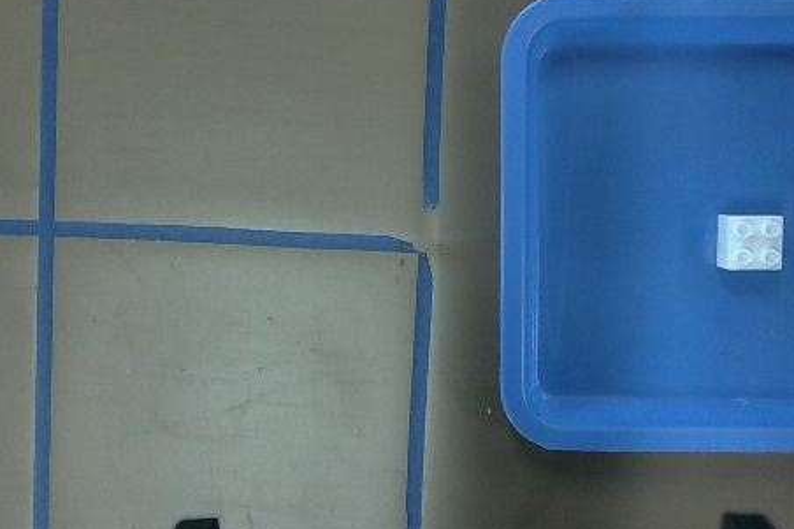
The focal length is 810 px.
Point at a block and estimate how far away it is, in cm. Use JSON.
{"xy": [749, 238], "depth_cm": 47.7}
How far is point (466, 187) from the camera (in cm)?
50.5
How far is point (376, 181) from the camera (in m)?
0.507
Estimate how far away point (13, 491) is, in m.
0.529
